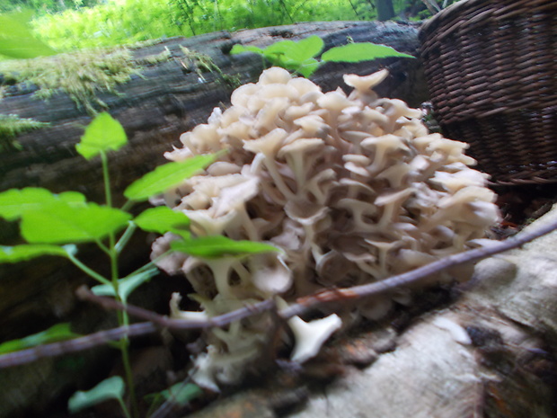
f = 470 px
Estimate how far from the lens the green leaf at pixel column 71, row 223 is.
26 cm.
